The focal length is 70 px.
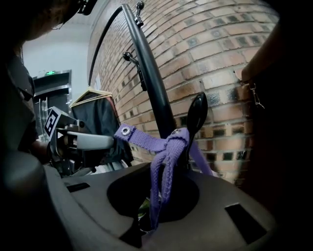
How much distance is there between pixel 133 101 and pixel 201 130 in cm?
44.6

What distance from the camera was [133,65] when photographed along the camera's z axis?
0.39 m

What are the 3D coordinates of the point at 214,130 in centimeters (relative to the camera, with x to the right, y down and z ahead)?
(23.1, 1.8, 24.8)

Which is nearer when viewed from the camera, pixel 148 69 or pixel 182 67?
pixel 148 69

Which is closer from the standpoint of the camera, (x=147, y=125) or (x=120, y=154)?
(x=147, y=125)

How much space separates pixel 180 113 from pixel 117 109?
59.1 centimetres

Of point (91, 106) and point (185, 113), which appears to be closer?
point (185, 113)

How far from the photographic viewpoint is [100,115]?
23.50 inches

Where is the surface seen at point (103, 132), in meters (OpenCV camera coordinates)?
(-0.494, 0.062, 0.600)

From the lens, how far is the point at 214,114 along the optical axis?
23.7 centimetres

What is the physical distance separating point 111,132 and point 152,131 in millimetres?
412

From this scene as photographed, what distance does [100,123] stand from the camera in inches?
23.33

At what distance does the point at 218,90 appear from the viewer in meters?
0.20

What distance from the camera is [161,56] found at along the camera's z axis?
0.911 feet

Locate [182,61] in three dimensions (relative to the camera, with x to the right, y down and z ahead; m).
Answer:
(0.107, -0.264, 0.238)

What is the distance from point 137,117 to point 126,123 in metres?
0.18

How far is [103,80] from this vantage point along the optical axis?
74.8 cm

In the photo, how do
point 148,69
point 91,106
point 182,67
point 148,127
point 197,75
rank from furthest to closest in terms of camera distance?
point 91,106 > point 148,127 > point 182,67 > point 197,75 > point 148,69

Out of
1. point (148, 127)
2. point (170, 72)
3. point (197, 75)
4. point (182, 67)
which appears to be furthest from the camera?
point (148, 127)

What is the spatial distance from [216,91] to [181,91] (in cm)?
13.5

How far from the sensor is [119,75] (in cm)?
51.1

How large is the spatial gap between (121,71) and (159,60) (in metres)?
0.38

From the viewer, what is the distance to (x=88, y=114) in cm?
54.8
